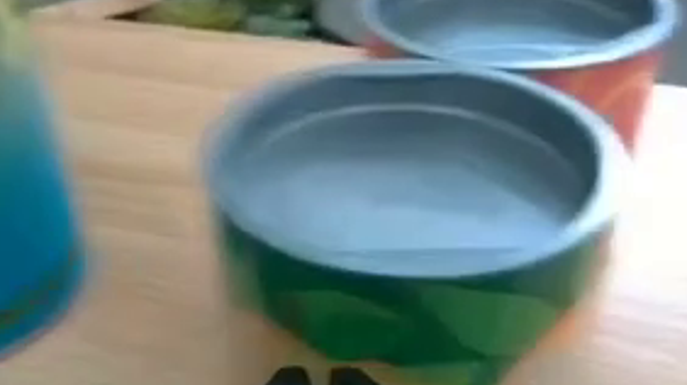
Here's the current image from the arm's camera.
The point at column 517, row 222 appears at a camera distance of 13.6 centimetres.
The camera sees the point at column 373, row 118 at a depth of 15.5 centimetres.
The actual distance between the point at column 395, row 344 and the point at column 373, row 118 is close to 5.2 centimetres.
